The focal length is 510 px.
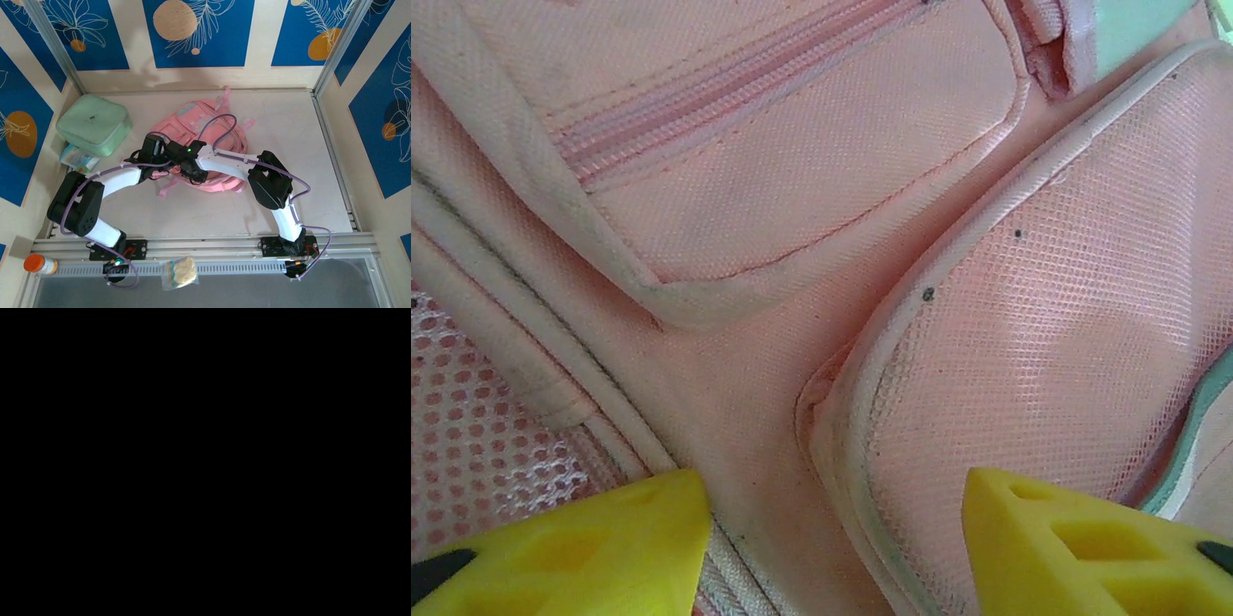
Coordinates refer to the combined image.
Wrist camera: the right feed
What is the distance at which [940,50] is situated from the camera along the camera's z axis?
0.11m

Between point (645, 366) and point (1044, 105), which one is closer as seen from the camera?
point (645, 366)

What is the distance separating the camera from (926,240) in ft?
0.40

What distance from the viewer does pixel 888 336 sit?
99 millimetres

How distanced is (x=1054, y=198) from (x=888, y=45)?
5.5 centimetres

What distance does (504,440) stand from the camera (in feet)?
0.27

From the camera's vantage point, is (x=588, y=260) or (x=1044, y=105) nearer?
(x=588, y=260)

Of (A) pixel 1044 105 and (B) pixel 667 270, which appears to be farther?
(A) pixel 1044 105

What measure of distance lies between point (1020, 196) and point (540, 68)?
99 millimetres

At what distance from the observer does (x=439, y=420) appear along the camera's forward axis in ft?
0.26

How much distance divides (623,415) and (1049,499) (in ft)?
0.23

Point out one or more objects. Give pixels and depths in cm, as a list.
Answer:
- backpack (796,167): 9.3 cm

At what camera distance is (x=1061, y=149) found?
0.13 m

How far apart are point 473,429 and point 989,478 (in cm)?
8.4

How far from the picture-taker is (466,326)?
76 millimetres

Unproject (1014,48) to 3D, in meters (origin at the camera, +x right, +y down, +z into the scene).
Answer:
(0.047, -0.064, 0.124)

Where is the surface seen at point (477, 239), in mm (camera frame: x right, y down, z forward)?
(-53, -10, 76)

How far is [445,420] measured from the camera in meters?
0.08
